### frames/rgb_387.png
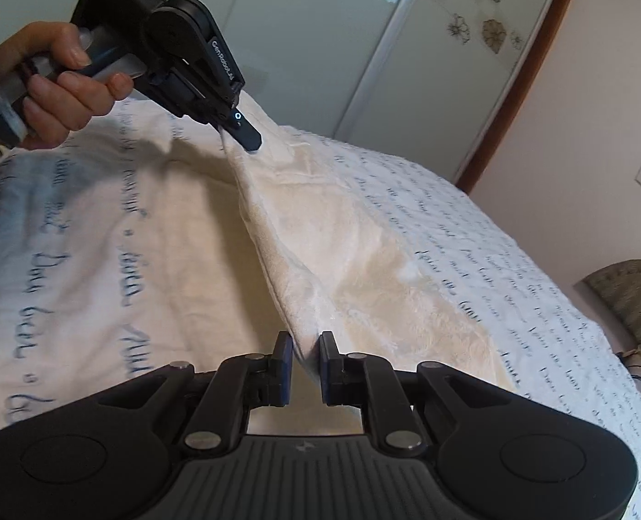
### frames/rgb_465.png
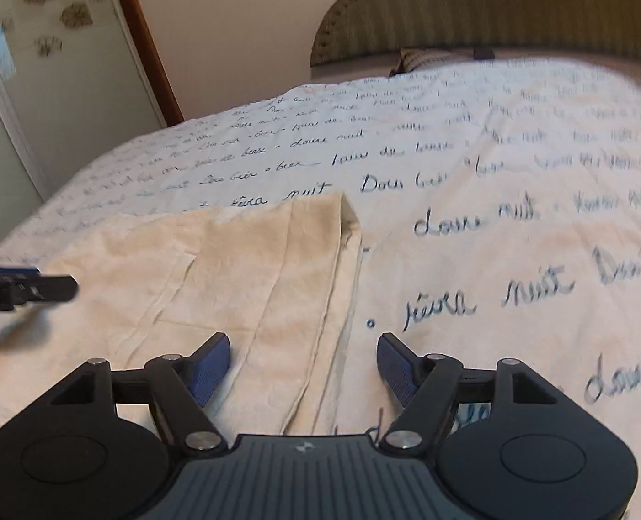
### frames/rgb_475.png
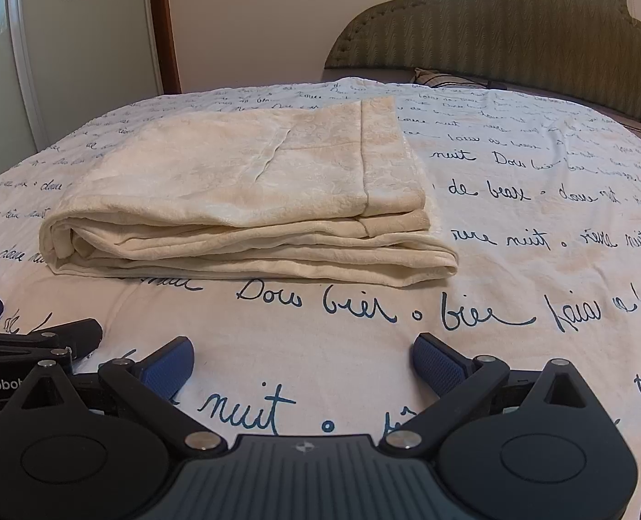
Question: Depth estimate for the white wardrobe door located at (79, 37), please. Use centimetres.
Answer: 77.8

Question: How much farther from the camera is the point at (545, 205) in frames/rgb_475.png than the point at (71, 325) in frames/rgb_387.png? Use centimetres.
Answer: 7.1

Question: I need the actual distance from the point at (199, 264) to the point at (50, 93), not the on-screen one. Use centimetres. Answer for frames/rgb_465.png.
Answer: 126.0

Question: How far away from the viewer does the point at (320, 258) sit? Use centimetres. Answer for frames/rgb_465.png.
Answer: 17.1

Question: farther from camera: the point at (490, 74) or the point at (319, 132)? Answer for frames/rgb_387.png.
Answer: point at (490, 74)

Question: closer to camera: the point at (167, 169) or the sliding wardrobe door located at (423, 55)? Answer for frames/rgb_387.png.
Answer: point at (167, 169)

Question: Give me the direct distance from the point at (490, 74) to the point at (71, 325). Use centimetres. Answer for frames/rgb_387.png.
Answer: 158.6

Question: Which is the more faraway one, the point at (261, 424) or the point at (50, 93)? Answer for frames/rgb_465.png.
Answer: point at (50, 93)

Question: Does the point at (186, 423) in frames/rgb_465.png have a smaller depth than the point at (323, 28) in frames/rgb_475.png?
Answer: yes

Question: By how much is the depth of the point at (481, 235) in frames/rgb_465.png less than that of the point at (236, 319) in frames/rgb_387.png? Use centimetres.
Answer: 3.1

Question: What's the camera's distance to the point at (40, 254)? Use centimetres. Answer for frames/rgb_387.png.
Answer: 17.5

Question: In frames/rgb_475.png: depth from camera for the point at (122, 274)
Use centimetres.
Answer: 18.0

